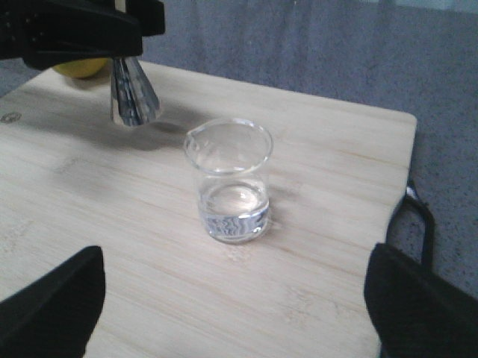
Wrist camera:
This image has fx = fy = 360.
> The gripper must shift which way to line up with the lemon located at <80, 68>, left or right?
Left.
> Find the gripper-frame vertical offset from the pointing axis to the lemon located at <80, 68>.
Up: 3.8 centimetres.
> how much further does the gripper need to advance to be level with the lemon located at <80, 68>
27.8 centimetres.
